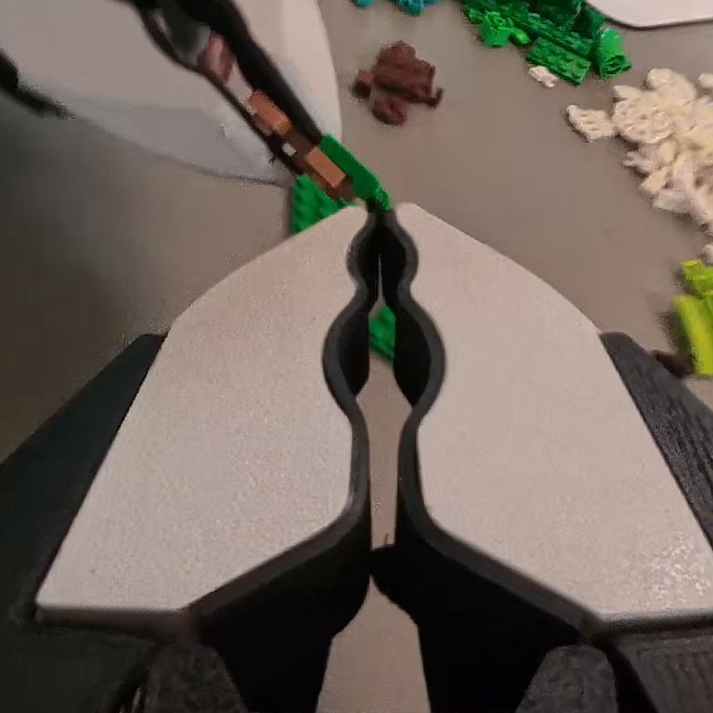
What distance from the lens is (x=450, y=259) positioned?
11.0 centimetres

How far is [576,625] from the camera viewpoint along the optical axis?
6.6 cm

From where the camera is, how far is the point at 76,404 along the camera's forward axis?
0.289 feet

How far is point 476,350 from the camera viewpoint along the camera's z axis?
9.3 centimetres

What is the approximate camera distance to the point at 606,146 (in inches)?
13.71
